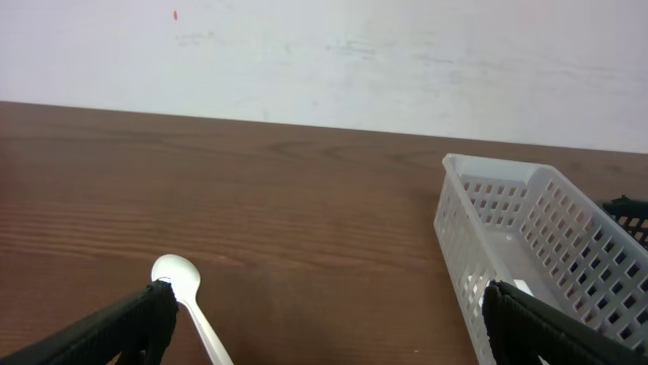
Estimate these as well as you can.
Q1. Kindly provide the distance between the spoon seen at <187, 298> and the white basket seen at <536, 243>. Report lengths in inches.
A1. From the spoon seen at <187, 298> to the white basket seen at <536, 243> it is 14.2 inches.

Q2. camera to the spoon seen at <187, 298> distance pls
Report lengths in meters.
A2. From the viewpoint of this photo, the spoon seen at <187, 298> is 0.278 meters away.

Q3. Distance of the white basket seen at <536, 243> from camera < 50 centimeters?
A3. Yep.

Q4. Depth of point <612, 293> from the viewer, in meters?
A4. Point <612, 293> sits 0.258 meters from the camera.

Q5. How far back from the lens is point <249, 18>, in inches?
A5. The camera is separated from point <249, 18> by 19.7 inches.

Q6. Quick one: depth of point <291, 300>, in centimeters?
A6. The distance from the camera to point <291, 300> is 28.9 centimeters.

